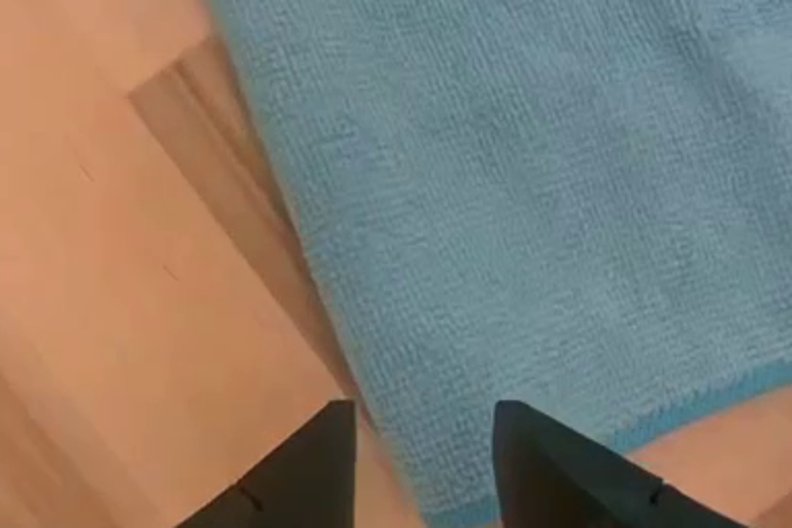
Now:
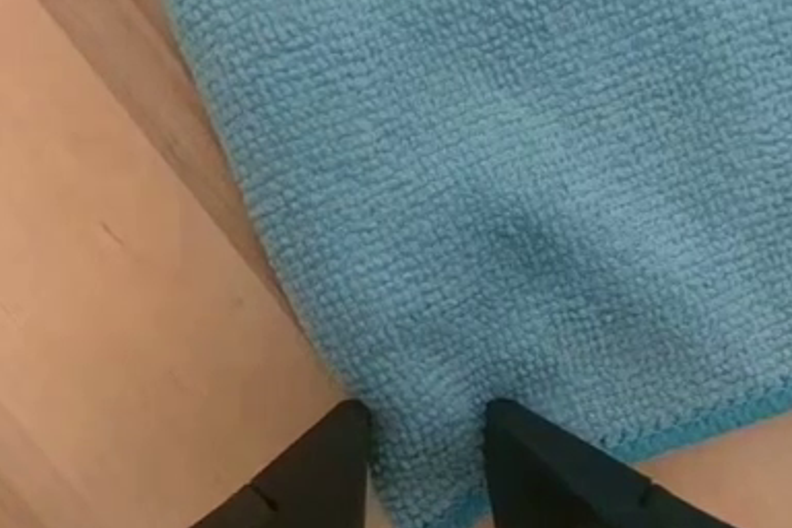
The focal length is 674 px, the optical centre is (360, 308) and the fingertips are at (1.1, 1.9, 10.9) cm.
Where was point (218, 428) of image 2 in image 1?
[248, 431]
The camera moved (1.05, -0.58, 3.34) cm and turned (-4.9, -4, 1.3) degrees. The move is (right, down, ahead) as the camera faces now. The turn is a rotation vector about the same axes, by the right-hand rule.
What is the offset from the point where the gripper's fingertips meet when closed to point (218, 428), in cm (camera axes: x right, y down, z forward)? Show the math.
In image 1: (248, 431)
Lens distortion: small
With the camera's turn undone = (248, 431) rotated by (4.9, 4, -1.3) degrees = (299, 373)
Shift in x = 299 - 218 = 81 px
Pixels from centre = 299 - 360 = -61 px
Depth = (focal length * move right - pixels from centre * move ahead) / shift = (674 * 1.05 - (-61) * 3.34) / 81 = (707.7 - (-203.74)) / 81 = 911.44 / 81 = 11.3 cm
Right of the camera = (x - centre x) * depth / focal length = (218 - 360) * 11.3 / 674 = -2.4 cm
Down from the camera = (y - centre y) * depth / focal length = (428 - 308) * 11.3 / 674 = 2.0 cm
Offset = (right, down, depth) - fingertips = (-2.4, 2.0, 11.3) - (1.1, 1.9, 10.9) = (-3.5, 0.1, 0.4) cm
Between the fingers? maybe
